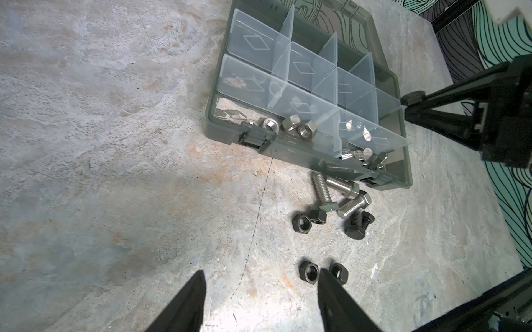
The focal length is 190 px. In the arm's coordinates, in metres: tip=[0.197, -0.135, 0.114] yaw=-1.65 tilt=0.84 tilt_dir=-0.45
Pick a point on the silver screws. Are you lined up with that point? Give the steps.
Silver screws: pixel (322, 189)
Spot straight below the gripper: (218, 255)
Gap right in the picture: about 0.129 m
Gap up in the picture: about 0.070 m
Picture right, in the arm's axes = (cos(yaw), sin(yaw)) = (cos(-1.65), sin(-1.65)) = (-0.079, -0.997)
Picture up, in the arm's axes = (-sin(yaw), cos(yaw)) = (0.997, -0.079)
Move = gap right * picture right + gap up * picture up = 0.129 * (-0.079, -0.997) + 0.070 * (0.997, -0.079) = (0.060, -0.134) m
Goal = tip + move = (0.197, -0.135) + (0.060, -0.134) = (0.257, -0.269) m
Length of the move = sqrt(0.060^2 + (-0.134)^2) = 0.147 m
Lined up (within 0.02 m)? 0.147 >= 0.02, so no
